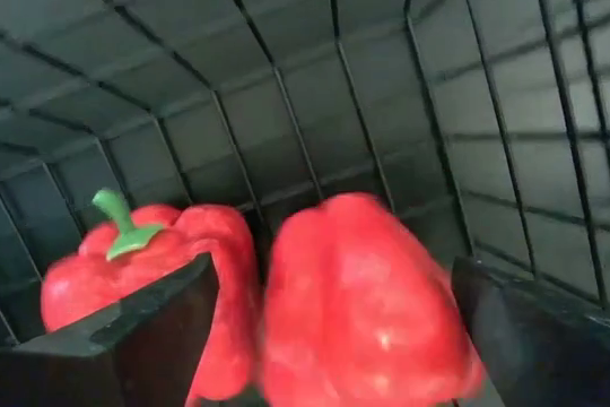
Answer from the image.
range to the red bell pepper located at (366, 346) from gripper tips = 24mm
